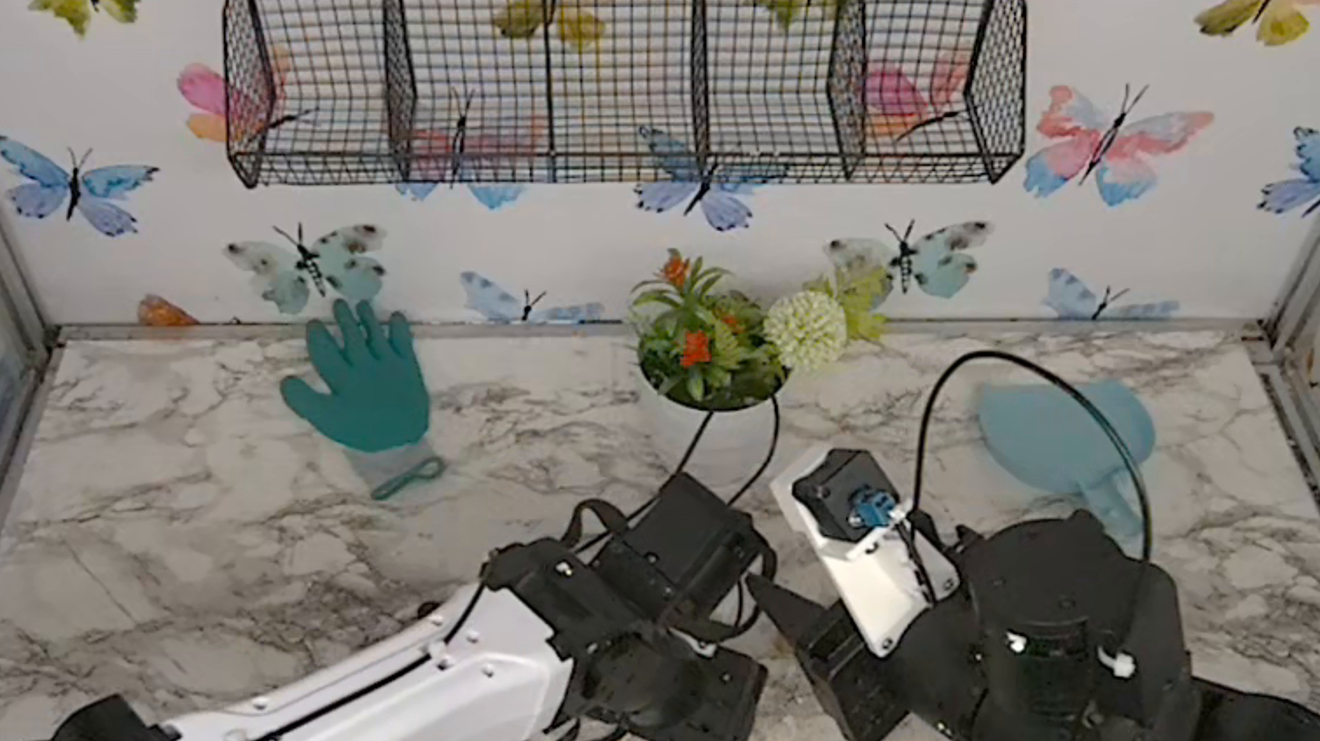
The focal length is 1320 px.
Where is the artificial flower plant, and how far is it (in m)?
(701, 339), 1.001 m
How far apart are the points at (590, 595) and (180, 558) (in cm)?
56.3
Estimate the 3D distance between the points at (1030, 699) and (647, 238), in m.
0.761
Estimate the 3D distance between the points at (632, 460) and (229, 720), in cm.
67.2
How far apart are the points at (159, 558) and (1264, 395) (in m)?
0.984
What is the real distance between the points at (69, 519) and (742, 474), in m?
0.567
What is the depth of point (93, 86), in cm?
106.4
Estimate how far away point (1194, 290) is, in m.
1.243
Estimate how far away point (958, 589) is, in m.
0.609
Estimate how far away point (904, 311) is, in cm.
127.4
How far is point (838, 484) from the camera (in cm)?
54.5
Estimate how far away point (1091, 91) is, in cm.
108.9
